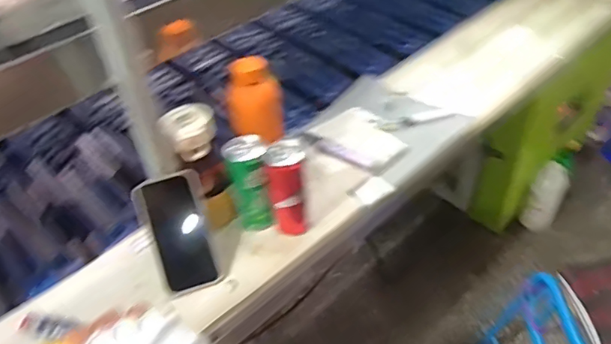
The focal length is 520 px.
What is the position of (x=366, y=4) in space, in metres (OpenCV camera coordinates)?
(0.177, -0.480, 1.495)

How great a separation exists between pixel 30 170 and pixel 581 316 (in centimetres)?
120.1

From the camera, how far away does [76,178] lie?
1.06m

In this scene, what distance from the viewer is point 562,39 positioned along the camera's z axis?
123.5 cm

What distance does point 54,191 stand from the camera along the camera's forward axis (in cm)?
127.4

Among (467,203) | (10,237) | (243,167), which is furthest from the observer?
(467,203)

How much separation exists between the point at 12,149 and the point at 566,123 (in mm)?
1512

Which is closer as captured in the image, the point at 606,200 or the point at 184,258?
the point at 184,258

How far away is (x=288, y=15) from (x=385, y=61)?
304 mm

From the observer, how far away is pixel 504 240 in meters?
1.70

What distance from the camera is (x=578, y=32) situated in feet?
4.09

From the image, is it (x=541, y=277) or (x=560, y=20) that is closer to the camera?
(x=541, y=277)

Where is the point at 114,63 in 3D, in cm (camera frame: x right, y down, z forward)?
(-26.3, -14.9, 72.4)

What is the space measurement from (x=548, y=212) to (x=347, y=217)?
1089 mm

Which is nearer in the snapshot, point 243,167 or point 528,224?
point 243,167

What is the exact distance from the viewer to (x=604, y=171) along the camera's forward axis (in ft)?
6.28

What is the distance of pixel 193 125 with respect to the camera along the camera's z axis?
721 millimetres

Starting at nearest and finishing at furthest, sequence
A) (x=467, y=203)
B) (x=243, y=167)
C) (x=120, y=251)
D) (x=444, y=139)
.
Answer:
(x=243, y=167)
(x=120, y=251)
(x=444, y=139)
(x=467, y=203)

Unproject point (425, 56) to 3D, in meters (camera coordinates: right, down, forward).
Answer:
(0.270, -0.259, 1.167)

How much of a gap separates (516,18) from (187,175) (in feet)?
3.05

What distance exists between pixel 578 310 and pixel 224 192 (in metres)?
0.66

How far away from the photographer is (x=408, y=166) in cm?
92.3

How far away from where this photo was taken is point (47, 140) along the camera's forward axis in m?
1.14
